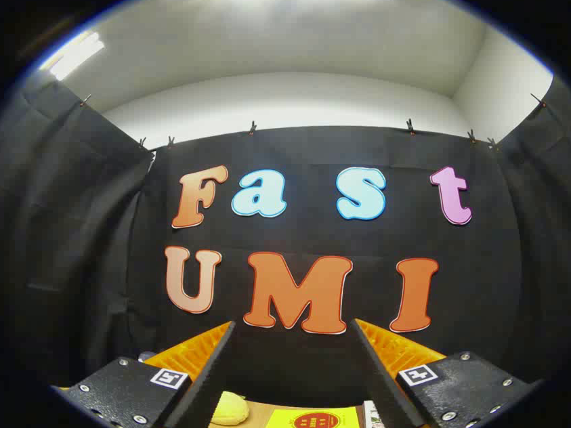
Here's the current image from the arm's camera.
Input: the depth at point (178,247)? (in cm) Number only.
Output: 89.5
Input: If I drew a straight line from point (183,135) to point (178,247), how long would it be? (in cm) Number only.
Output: 97.2
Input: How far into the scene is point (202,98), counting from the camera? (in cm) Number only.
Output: 157.3
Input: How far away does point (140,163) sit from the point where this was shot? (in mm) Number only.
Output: 1112
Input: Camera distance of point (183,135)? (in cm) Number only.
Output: 137.6
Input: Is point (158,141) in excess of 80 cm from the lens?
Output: Yes
